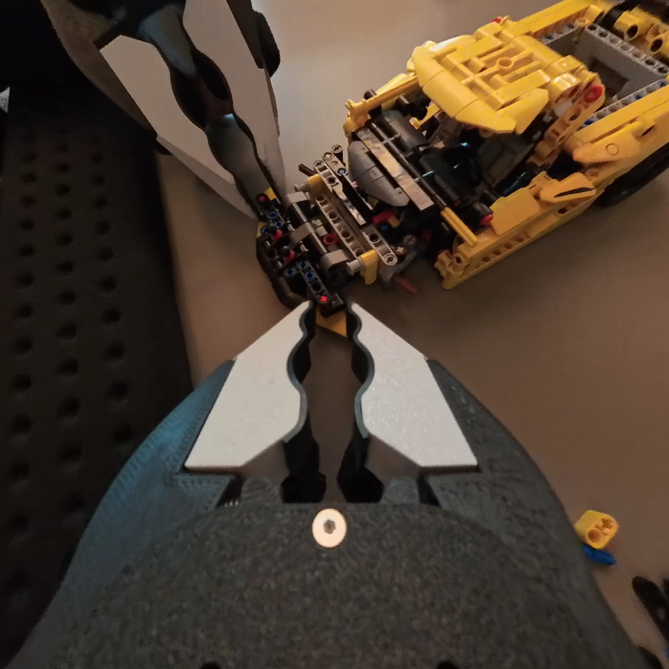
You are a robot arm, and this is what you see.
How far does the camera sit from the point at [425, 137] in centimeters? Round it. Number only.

15

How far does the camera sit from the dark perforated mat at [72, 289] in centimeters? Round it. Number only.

16

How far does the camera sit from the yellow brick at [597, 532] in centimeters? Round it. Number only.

12

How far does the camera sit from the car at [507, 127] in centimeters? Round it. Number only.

11

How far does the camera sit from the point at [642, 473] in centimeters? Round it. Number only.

13

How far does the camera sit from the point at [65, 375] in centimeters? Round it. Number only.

14

